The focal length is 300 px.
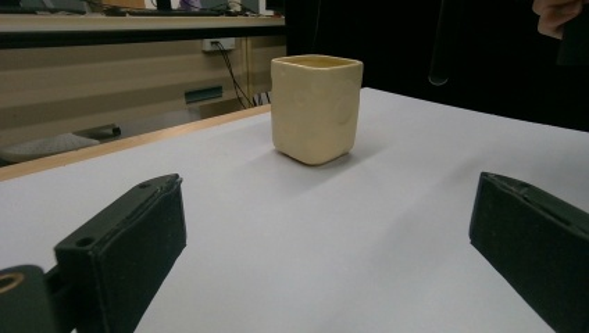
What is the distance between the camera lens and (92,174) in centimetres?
32.3

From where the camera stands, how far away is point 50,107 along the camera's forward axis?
1.15m

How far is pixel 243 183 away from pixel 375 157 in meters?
0.17

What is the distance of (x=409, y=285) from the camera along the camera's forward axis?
0.643 feet

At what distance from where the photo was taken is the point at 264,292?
0.19 meters

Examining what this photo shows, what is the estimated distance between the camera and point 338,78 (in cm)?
30.2

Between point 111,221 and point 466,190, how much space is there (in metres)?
0.32

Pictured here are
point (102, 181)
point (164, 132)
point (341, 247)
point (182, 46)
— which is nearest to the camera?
point (341, 247)

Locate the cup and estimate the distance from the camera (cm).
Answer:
(317,107), 30.6 cm

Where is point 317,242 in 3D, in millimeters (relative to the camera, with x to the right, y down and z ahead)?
(19, 59, 233)

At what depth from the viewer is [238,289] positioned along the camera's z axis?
0.628 feet

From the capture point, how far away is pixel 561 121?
26.38 inches

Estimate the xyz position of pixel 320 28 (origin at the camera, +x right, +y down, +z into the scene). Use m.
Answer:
(0.107, -0.553, 1.204)

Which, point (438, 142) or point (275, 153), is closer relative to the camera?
point (275, 153)

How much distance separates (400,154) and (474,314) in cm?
23.0

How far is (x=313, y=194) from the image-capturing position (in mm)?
293

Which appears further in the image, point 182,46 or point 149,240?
point 182,46

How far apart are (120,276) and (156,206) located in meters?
0.02
